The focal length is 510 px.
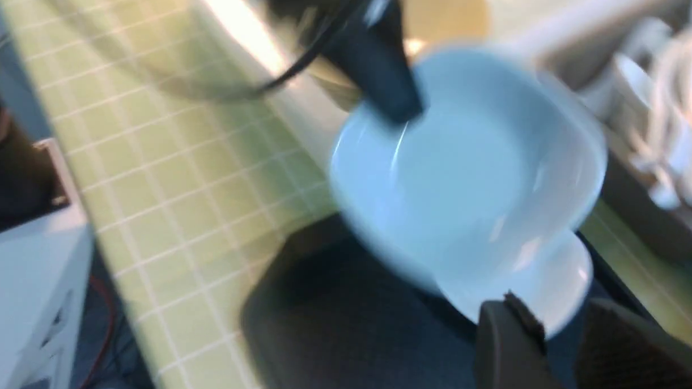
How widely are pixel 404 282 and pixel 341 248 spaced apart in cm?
6.4

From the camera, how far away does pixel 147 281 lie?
1.483 ft

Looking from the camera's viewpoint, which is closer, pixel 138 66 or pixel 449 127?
pixel 449 127

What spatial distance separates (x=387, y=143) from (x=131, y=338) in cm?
104.0

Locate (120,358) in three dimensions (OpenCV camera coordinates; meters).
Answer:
(-0.493, 0.360, 1.138)

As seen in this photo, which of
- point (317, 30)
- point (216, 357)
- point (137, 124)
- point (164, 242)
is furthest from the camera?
point (137, 124)

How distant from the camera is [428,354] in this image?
1.381ft

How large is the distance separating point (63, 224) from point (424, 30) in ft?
1.325

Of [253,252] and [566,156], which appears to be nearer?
[566,156]

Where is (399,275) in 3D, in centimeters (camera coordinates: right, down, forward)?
(4.8, 7.3, 45.7)

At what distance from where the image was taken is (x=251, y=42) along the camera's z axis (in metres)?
0.400

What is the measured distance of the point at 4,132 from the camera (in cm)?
43.5

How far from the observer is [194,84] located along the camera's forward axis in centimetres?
56.8

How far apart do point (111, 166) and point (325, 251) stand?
0.773 feet

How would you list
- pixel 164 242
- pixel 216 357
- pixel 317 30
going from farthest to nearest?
pixel 164 242, pixel 216 357, pixel 317 30

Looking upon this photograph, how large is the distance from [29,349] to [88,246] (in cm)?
10.7

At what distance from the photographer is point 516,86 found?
31.0 cm

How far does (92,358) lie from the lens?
113.5 centimetres

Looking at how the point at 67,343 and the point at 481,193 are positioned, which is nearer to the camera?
the point at 481,193

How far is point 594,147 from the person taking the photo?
28.2 centimetres

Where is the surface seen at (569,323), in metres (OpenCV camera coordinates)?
(0.191, 0.110, 0.435)

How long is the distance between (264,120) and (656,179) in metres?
0.364

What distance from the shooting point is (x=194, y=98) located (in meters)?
0.558
